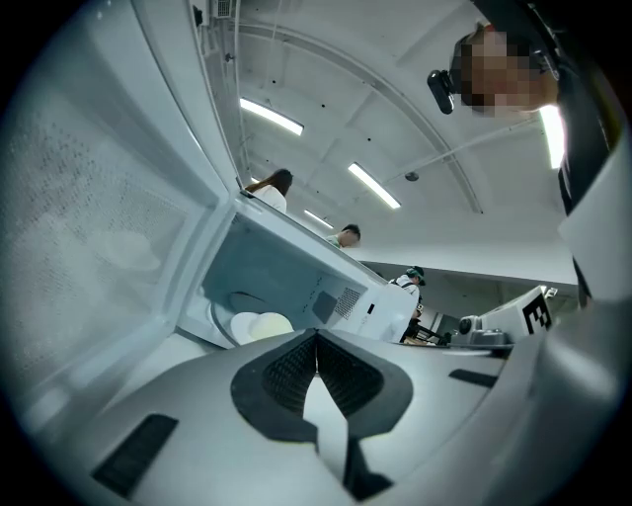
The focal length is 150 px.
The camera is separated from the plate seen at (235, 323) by 8.3 inches.
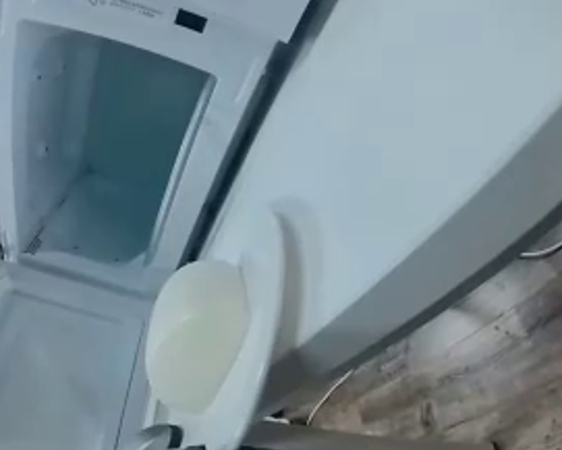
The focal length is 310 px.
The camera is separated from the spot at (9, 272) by 11.5 inches.
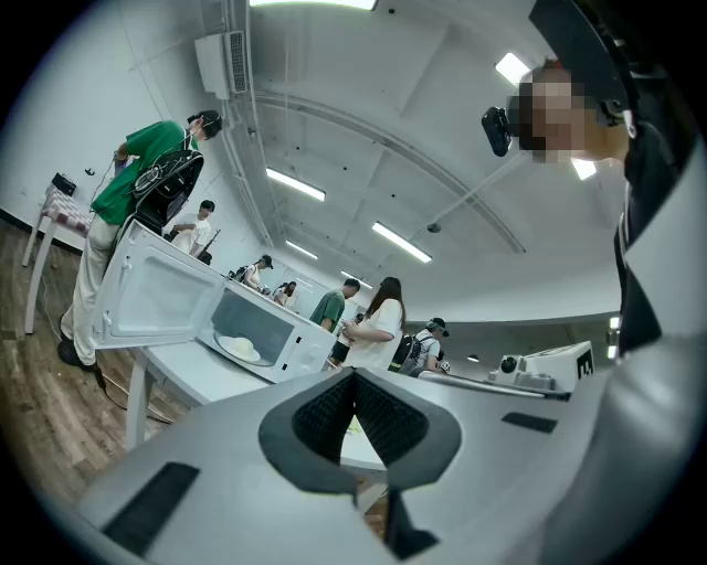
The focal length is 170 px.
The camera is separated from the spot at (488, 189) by 67.6 inches.
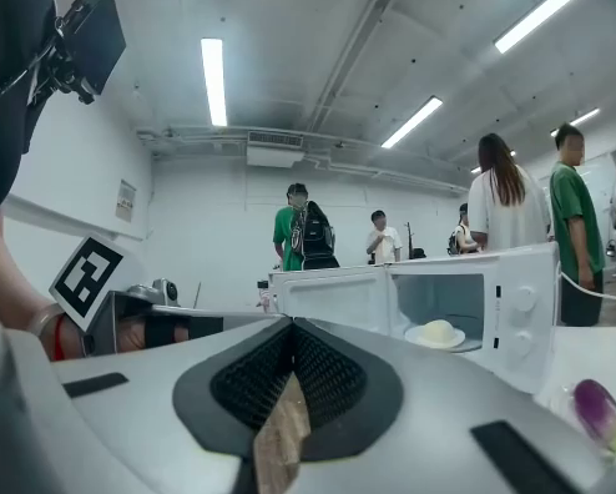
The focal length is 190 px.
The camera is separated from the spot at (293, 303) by 18.8 inches.
